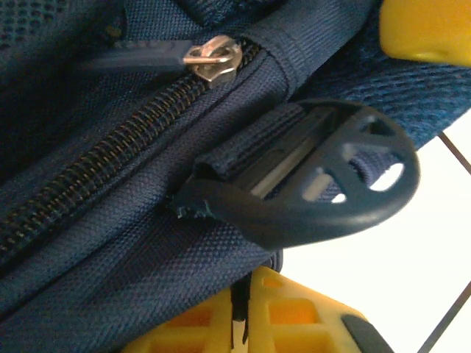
**Question:** Does the bag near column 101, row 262 sit on the left-hand side of the gripper in this picture? Yes or no?
**Answer:** yes

**Question:** Say whether I should move up or down, in my camera's view, to point at the bag. Use a full sentence.
**Answer:** Per the wrist feed, pointing the jaws at the bag needs a move up.

